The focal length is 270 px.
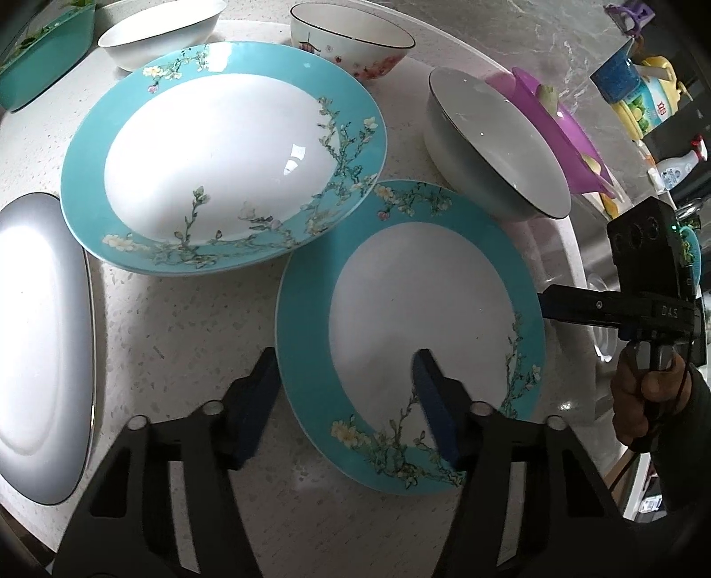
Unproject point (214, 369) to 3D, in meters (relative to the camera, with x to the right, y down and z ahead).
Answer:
(-0.077, 0.045, 0.133)

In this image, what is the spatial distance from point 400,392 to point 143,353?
0.158m

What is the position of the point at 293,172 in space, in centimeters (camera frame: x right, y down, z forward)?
(-4.1, -7.8, 17.1)

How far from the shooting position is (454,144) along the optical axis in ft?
0.610

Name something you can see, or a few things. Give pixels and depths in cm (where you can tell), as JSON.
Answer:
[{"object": "large teal-rimmed dish", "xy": [221, 155], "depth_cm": 15.8}, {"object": "pale speckled tabletop", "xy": [177, 320], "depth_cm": 13.3}, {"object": "grey oval plate", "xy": [40, 347]}, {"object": "plain white bowl", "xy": [160, 26]}, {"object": "purple basin", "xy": [560, 129]}, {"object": "flat teal-rimmed plate", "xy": [409, 329], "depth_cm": 17.5}]

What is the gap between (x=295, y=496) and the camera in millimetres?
126

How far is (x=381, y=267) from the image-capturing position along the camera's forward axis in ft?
0.588

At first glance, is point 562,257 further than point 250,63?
Yes

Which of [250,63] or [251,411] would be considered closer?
[251,411]

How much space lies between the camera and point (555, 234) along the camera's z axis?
0.287 meters

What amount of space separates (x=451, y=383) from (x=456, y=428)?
24mm

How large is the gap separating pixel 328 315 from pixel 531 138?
0.323 metres

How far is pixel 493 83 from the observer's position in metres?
0.328

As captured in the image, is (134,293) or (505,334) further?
(505,334)

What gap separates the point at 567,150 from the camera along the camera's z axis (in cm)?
25.2

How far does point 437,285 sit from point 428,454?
119mm

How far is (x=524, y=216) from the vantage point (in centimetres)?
19.9

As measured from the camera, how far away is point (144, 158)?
137 mm
